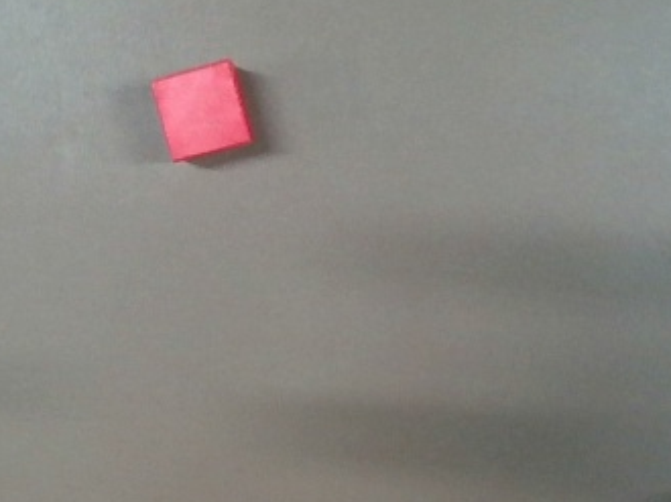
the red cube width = 1.3 inches.
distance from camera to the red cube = 11.7 inches.
